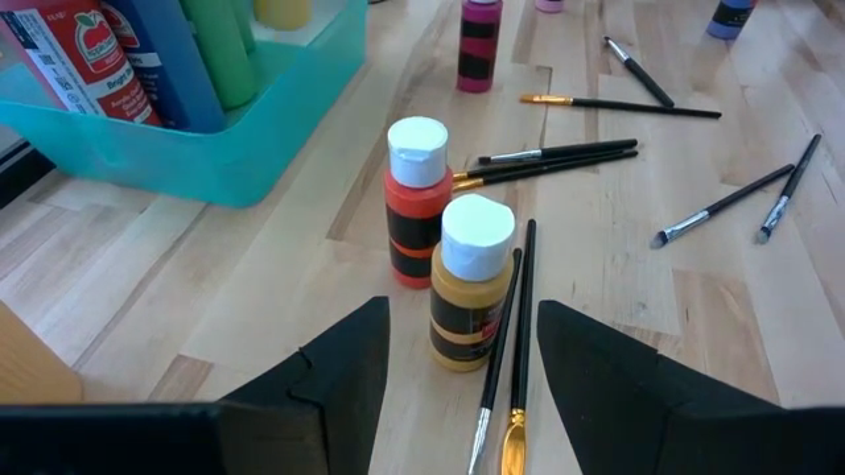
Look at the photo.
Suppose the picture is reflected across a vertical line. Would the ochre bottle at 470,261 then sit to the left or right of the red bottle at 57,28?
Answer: left
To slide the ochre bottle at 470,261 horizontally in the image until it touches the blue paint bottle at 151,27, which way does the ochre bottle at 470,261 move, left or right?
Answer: left
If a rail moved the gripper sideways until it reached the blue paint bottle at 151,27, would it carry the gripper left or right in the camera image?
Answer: left
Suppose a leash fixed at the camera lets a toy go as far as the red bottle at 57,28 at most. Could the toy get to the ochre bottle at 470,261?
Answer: yes
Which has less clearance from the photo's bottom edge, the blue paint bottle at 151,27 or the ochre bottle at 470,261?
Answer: the ochre bottle
